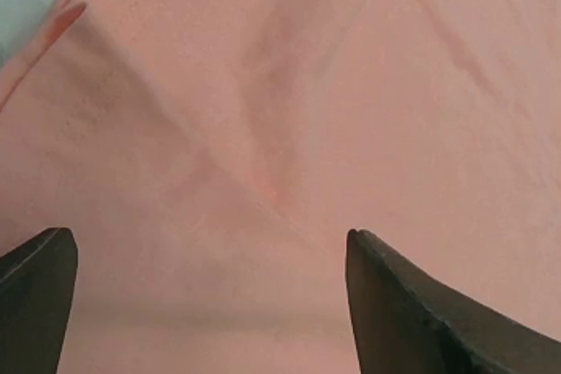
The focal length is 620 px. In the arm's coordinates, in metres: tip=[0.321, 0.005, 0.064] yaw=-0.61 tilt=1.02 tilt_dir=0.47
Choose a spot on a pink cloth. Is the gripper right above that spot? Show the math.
Pink cloth: at (332, 35)
Where the gripper would land: (102, 219)
Gap right in the picture ≈ 0.100 m
Gap up in the picture ≈ 0.067 m
Picture right, in the arm's axes = (cos(yaw), sin(yaw)) = (cos(-0.61), sin(-0.61)) = (0.820, -0.573)
Picture up, in the arm's axes = (-sin(yaw), cos(yaw)) = (0.573, 0.820)
Move = gap right × picture right + gap up × picture up = 0.100 × (0.820, -0.573) + 0.067 × (0.573, 0.820) = (0.120, -0.002) m
Target = tip + move = (0.321, 0.005) + (0.120, -0.002) = (0.441, 0.003) m
Distance to move = √(0.120² + (-0.002)²) = 0.120 m
Lined up (within 0.02 m)? 0.120 ≥ 0.02, so no
